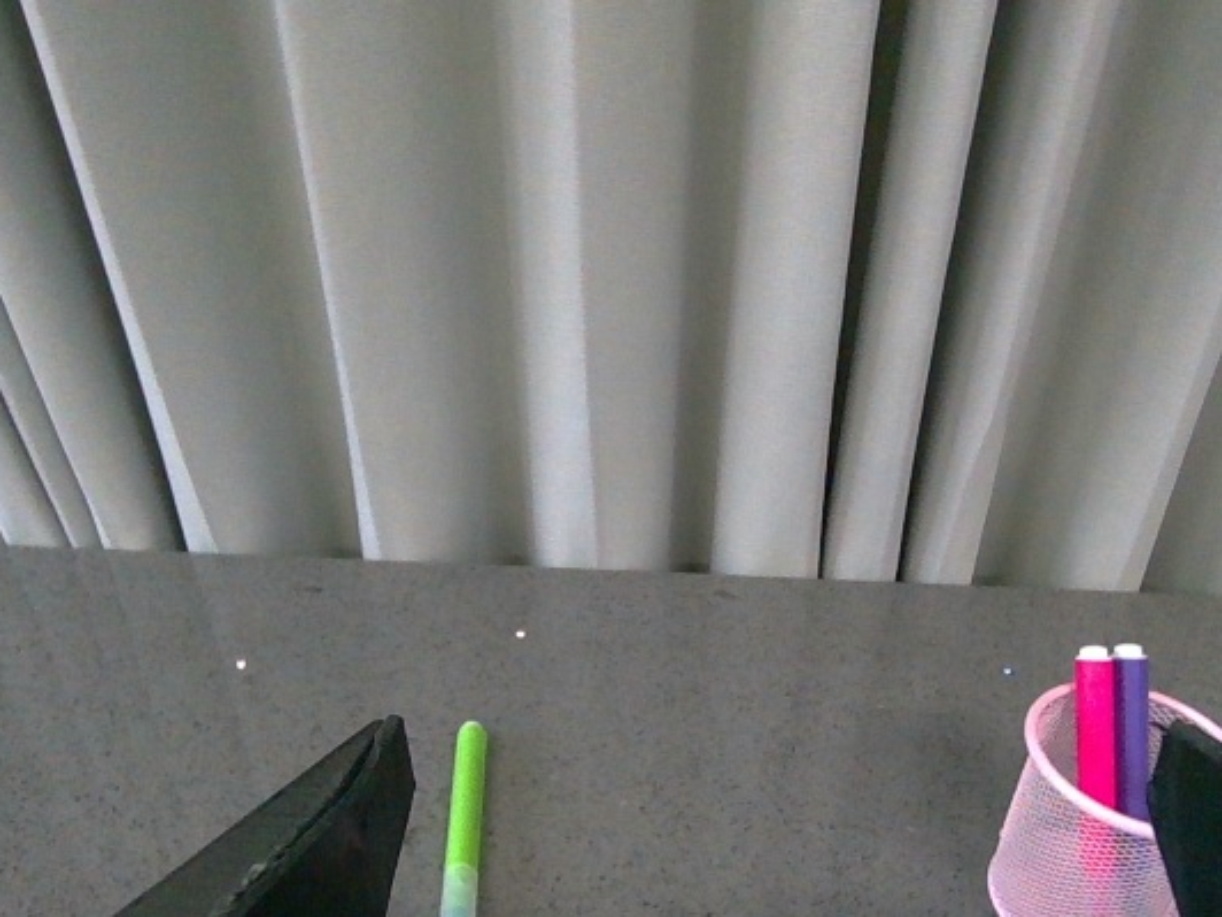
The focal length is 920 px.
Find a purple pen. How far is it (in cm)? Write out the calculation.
Position in the image: (1131, 665)
Edges: (1129, 644), (1134, 816)
Apparent span = sqrt((1134 - 1129)**2 + (816 - 644)**2) = 172 px
Real span ~ 6.9 cm
Depth = focal length * real span / apparent span = 920 * 6.9 / 172 = 36.9 cm
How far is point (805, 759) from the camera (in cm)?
50.5
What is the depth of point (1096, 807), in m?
0.352
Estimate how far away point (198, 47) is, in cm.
50.2
